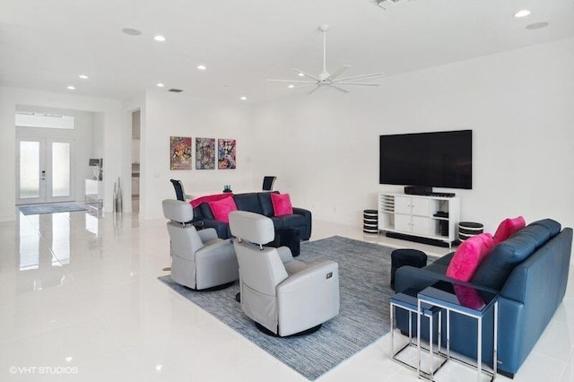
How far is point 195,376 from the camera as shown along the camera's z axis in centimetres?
243

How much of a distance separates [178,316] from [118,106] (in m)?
8.60

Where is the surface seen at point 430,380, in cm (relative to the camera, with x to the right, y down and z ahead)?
(96, 127, 238)

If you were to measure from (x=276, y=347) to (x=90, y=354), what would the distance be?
4.62 feet

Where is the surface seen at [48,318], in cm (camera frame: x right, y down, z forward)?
(-219, 118, 328)

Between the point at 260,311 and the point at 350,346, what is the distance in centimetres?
78

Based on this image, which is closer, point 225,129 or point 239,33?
point 239,33

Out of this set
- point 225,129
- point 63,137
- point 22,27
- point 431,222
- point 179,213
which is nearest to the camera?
point 179,213

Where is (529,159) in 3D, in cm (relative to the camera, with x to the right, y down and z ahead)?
(374, -49, 548)

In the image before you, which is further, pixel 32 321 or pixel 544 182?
pixel 544 182

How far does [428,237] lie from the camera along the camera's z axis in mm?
6348

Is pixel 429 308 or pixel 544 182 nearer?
pixel 429 308

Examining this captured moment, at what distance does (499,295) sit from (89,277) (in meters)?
4.43

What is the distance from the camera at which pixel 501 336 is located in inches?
95.2

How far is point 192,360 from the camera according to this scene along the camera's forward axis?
2.61 metres

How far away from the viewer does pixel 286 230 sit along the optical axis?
5.45m

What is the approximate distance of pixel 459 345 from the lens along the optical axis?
2.62 metres

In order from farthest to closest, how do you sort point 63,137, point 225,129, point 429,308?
point 63,137, point 225,129, point 429,308

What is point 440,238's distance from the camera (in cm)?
617

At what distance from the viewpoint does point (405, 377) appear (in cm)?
244

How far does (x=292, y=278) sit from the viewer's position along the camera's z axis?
286 cm

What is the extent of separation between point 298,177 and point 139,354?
7.13 m

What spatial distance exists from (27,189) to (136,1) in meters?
10.7
